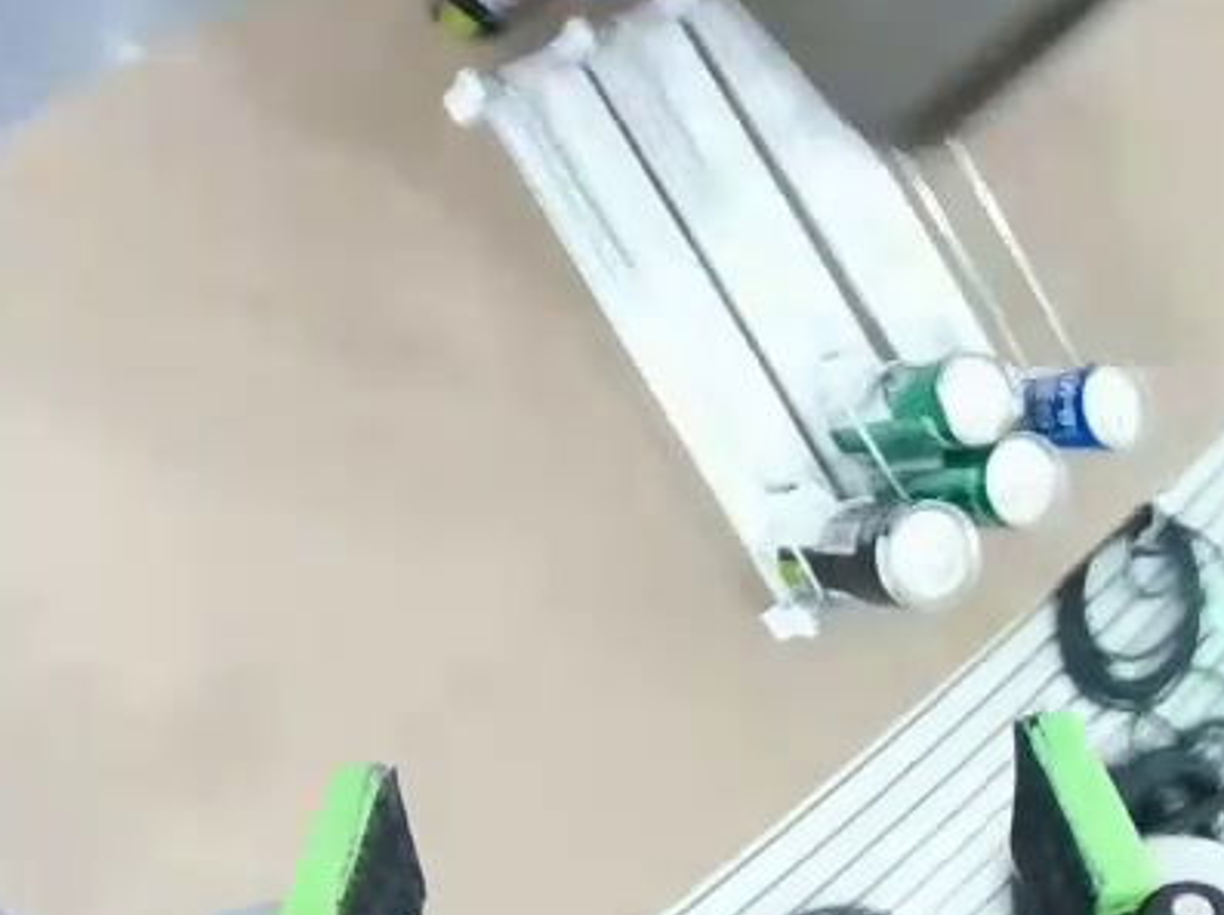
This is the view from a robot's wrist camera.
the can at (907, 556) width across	5.1 cm
